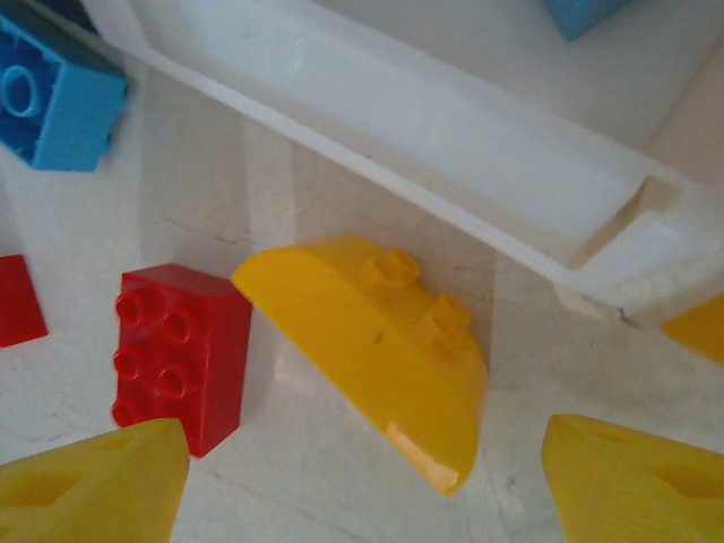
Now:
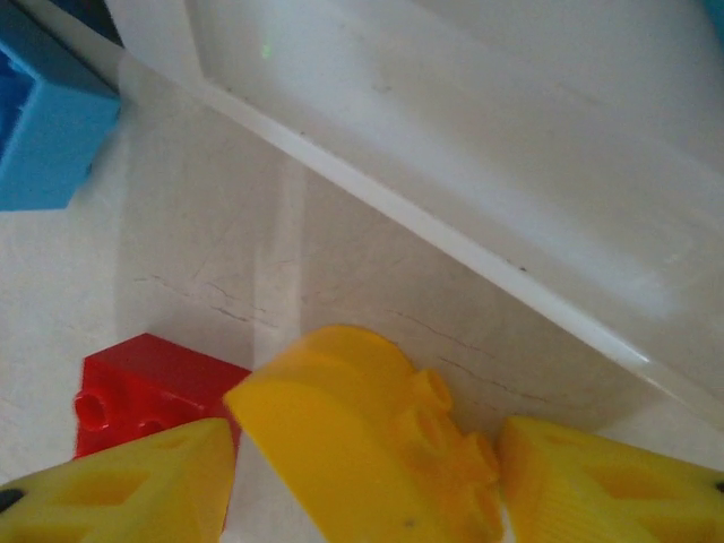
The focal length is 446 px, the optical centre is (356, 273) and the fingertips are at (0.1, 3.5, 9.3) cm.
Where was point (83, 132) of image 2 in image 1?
[100, 106]
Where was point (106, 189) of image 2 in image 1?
[123, 154]
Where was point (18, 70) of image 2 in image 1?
[49, 60]
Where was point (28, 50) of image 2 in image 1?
[54, 43]
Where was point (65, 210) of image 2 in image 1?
[94, 173]
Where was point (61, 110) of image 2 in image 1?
[82, 86]
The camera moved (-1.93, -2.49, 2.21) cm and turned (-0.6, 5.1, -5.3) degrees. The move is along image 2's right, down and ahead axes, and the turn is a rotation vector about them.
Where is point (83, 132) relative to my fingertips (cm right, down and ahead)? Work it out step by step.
Same point in image 1: (100, 106)
Lens distortion: small
With the camera's turn undone = (100, 106) rotated by (0.6, -5.1, 5.3) degrees = (61, 65)
Disparity in y = 65 - 132 = -67 px
Pixels from centre = 65 - 273 = -208 px
Depth = (focal length · move down - pixels from centre · move ahead) / disparity = (446 · (-2.49) - (-208) · 2.21) / (-67) = (-1110.54 - (-459.68)) / (-67) = -650.86 / (-67) = 9.7 cm
Right of the camera = (x - centre x) · depth / focal length = (83 - 356) · 9.7 / 446 = -5.9 cm
Down from the camera = (y - centre y) · depth / focal length = (132 - 273) · 9.7 / 446 = -3.1 cm
From the fingertips = (right, down, depth) - fingertips = (-5.9, -3.1, 9.7) - (0.1, 3.5, 9.3) = (-6.0, -6.6, 0.4) cm
Would closing now pinch that exact spot? no
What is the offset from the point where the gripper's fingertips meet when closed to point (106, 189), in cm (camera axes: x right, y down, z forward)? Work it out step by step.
Same point in image 1: (123, 154)
Lens distortion: small
With the camera's turn undone = (123, 154) rotated by (0.6, -5.1, 5.3) degrees = (82, 119)
Disparity in y = 119 - 189 = -70 px
Pixels from centre = 119 - 273 = -154 px
Depth = (focal length · move down - pixels from centre · move ahead) / disparity = (446 · (-2.49) - (-154) · 2.21) / (-70) = (-1110.54 - (-340.34)) / (-70) = -770.2 / (-70) = 11.0 cm
Right of the camera = (x - centre x) · depth / focal length = (106 - 356) · 11.0 / 446 = -6.2 cm
Down from the camera = (y - centre y) · depth / focal length = (189 - 273) · 11.0 / 446 = -2.1 cm
From the fingertips = (right, down, depth) - fingertips = (-6.2, -2.1, 11.0) - (0.1, 3.5, 9.3) = (-6.3, -5.6, 1.7) cm
Would closing now pinch that exact spot? no
